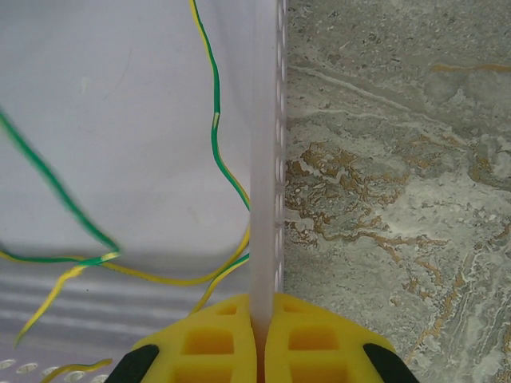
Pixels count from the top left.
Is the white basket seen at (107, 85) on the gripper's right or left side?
left
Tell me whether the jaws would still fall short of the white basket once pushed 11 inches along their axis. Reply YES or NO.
NO
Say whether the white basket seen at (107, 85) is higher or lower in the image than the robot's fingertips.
higher
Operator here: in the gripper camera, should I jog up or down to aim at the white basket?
up
